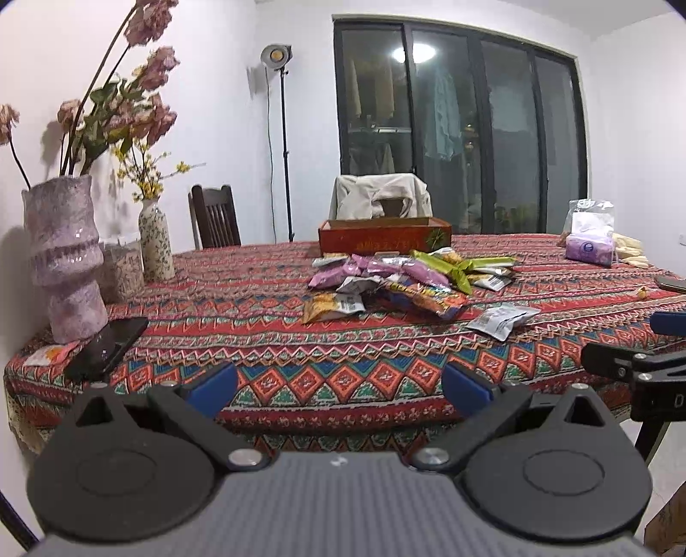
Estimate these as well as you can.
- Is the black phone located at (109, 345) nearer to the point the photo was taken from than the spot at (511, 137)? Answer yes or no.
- Yes
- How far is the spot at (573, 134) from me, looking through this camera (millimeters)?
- Approx. 2171 millimeters
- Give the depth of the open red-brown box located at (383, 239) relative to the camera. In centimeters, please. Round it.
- Approx. 76 centimeters
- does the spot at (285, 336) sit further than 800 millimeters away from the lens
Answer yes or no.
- No
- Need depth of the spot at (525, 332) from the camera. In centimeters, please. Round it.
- Approx. 34 centimeters
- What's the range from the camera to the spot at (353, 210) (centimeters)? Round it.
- Approx. 161 centimeters
